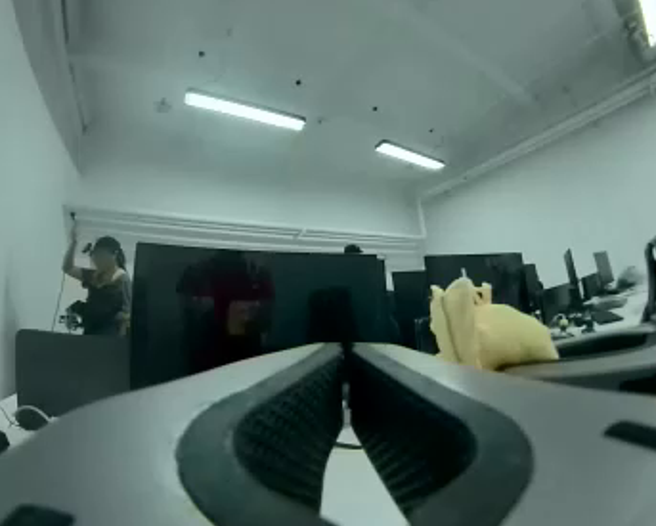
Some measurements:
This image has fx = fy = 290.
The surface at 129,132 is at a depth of 312 centimetres.
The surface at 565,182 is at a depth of 309 centimetres.
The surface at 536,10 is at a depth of 175 centimetres.
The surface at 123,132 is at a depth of 309 centimetres.
